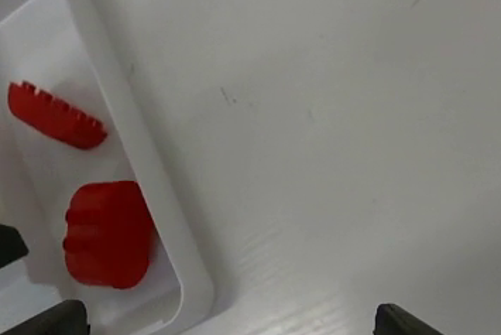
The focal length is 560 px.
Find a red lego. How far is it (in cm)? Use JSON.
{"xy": [34, 106], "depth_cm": 34.5}
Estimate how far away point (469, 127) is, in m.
0.289
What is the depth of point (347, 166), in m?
0.309
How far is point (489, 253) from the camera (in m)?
0.281
